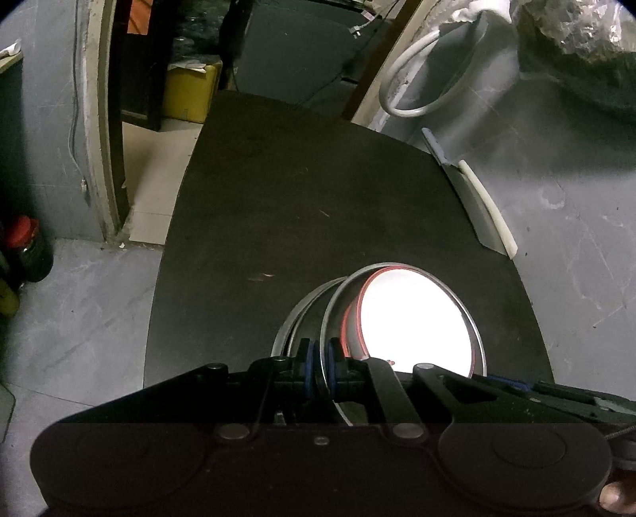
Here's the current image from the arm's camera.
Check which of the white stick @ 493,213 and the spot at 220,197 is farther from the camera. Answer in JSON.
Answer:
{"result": "white stick @ 493,213"}
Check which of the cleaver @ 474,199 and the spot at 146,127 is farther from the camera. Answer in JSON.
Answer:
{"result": "spot at 146,127"}
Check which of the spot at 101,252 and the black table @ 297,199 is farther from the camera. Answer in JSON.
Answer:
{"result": "spot at 101,252"}
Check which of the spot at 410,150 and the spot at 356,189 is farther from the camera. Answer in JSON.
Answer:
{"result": "spot at 410,150"}
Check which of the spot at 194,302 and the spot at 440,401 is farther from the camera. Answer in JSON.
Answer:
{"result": "spot at 194,302"}
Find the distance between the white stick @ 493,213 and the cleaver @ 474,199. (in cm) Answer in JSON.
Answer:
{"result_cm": 4.5}
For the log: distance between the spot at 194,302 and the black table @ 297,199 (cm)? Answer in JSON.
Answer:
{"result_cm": 14.9}
